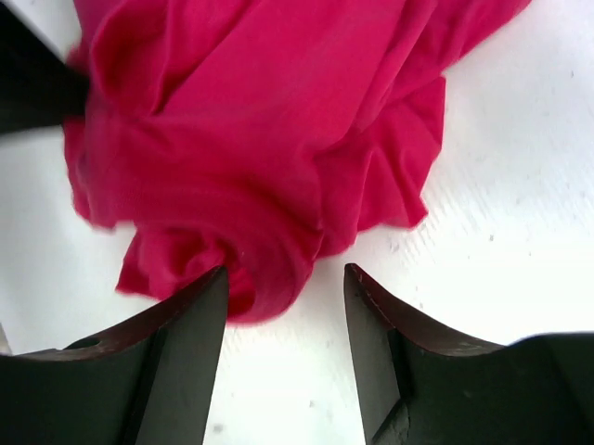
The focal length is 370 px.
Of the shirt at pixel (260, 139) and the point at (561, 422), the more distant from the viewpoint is the shirt at pixel (260, 139).
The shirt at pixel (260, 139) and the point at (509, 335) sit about 0.166 metres from each other.
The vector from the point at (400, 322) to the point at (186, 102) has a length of 0.135 metres.
